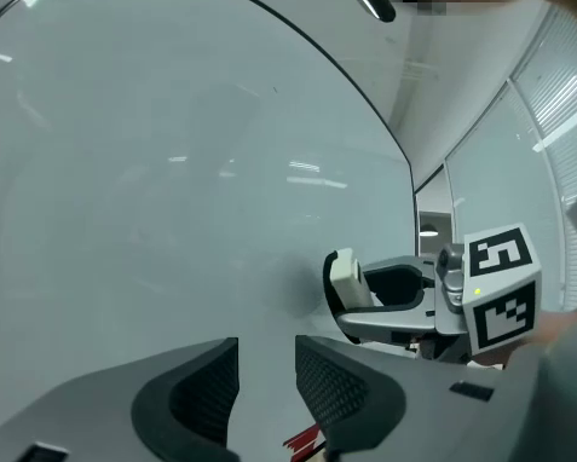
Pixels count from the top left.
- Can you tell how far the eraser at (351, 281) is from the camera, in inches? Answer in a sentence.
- The range from the camera to the eraser at (351, 281) is 6.7 in.
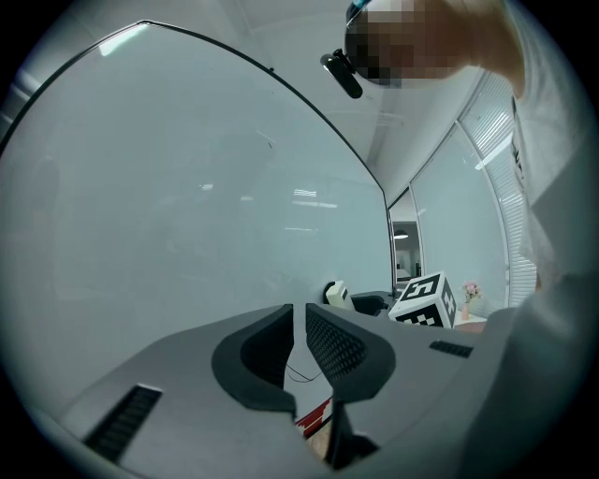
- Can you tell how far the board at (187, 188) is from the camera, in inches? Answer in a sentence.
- The range from the camera to the board at (187, 188) is 4.7 in.
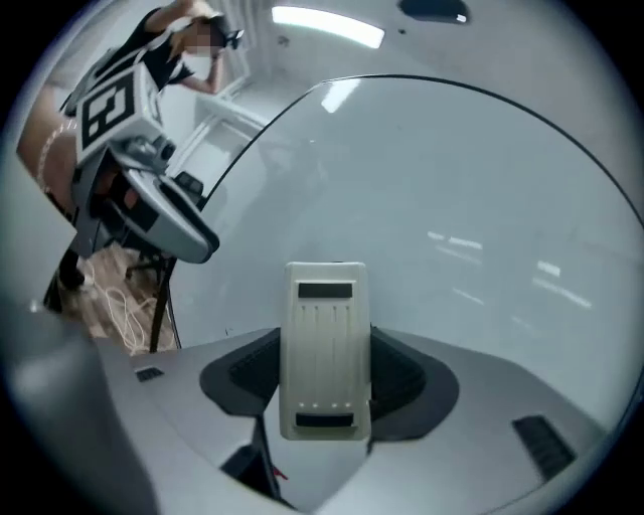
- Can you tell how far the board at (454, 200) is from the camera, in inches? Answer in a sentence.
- The range from the camera to the board at (454, 200) is 4.9 in.
